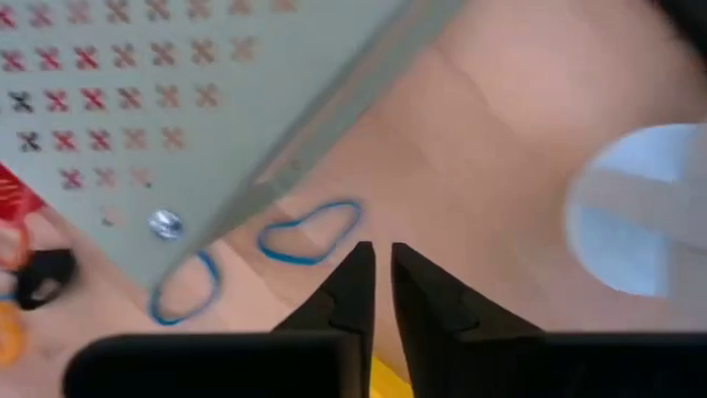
1. quick check: the red basket located at (20,202) left or right of the tool tip
Answer in a sentence.
To center on the red basket located at (20,202), the arm must translate left.
2. how far do the fingers have to go forward to get to the red basket located at (20,202)
[cm] Answer in a sentence.
For the fingertips to be even with the red basket located at (20,202), the arm must advance 8.9 cm.
